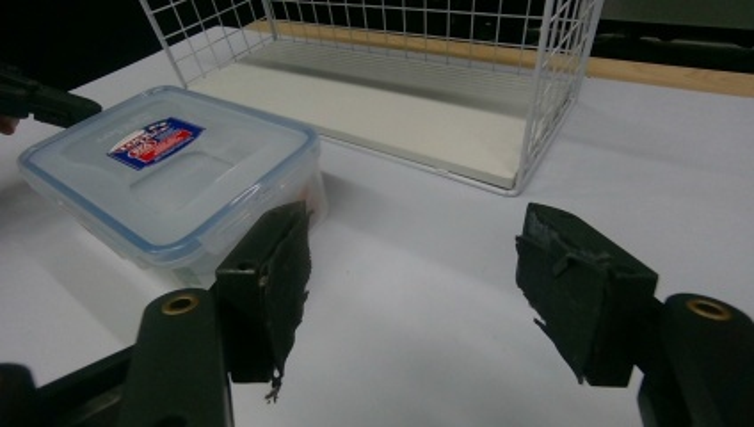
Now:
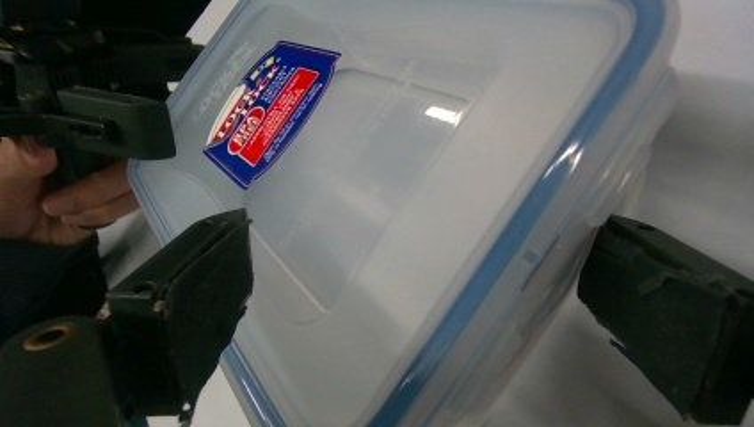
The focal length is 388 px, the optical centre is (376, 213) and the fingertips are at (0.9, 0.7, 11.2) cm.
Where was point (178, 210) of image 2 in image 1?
[74, 179]
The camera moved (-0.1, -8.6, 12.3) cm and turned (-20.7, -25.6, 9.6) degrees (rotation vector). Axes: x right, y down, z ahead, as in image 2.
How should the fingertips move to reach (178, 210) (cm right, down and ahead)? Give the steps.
In image 1: (74, 179)
Lens distortion: small
Without the rotation = (74, 179) rotated by (20.7, 25.6, -9.6) degrees = (269, 81)
Parallax in y = 81 - 210 = -129 px
Pixels from centre = 81 - 213 = -132 px
Depth = (focal length * move down - pixels from centre * move ahead) / parallax = (388 * (-8.6) - (-132) * 12.3) / (-129) = (-3336.8 - (-1623.6)) / (-129) = -1713.2 / (-129) = 13.3 cm
Right of the camera = (x - centre x) * depth / focal length = (178 - 376) * 13.3 / 388 = -6.8 cm
Down from the camera = (y - centre y) * depth / focal length = (210 - 213) * 13.3 / 388 = -0.1 cm
Offset = (right, down, depth) - fingertips = (-6.8, -0.1, 13.3) - (0.9, 0.7, 11.2) = (-7.7, -0.8, 2.1) cm
Between the fingers? no
